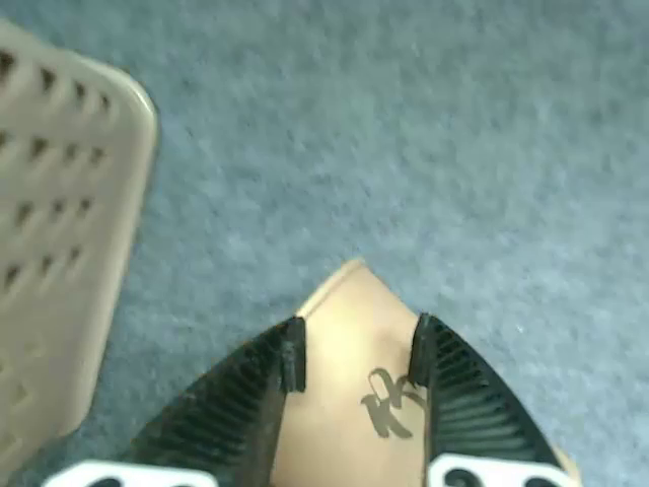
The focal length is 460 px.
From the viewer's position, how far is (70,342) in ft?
0.516

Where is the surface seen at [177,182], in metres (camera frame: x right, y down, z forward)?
(-0.060, -0.024, 0.175)

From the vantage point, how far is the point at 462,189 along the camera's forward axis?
0.182 metres

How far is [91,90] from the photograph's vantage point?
0.439 feet

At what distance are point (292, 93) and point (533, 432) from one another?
0.137 metres

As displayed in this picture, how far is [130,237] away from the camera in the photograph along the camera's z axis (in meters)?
0.177

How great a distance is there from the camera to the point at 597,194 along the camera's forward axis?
0.186 meters

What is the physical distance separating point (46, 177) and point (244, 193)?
6.8 centimetres

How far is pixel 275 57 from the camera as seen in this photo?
6.65 inches

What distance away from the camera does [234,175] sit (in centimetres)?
17.5

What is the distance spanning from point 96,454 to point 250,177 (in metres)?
0.136

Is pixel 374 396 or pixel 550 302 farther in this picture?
pixel 550 302

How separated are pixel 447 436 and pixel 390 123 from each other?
122mm

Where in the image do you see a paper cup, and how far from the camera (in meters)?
(355, 336), 0.150 meters

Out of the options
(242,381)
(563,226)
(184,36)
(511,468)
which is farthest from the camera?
(563,226)

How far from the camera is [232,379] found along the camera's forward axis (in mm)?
100

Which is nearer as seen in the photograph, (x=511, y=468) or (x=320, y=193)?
(x=511, y=468)

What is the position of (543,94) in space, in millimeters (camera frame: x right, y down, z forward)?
(80, -58, 177)
